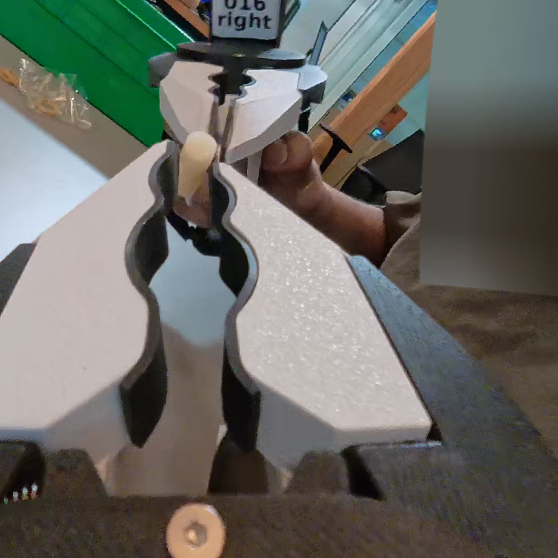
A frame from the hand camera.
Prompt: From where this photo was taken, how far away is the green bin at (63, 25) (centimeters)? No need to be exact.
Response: 42 centimeters.

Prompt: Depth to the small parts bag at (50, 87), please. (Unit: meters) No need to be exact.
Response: Roughly 0.38 meters.

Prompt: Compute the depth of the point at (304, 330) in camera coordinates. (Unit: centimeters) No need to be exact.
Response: 8 centimeters from the camera.

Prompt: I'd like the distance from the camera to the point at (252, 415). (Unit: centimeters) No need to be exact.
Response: I'd estimate 8 centimeters.

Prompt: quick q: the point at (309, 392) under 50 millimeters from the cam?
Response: No.

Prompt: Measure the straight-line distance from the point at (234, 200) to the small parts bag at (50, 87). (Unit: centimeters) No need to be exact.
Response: Straight line: 36 centimeters.

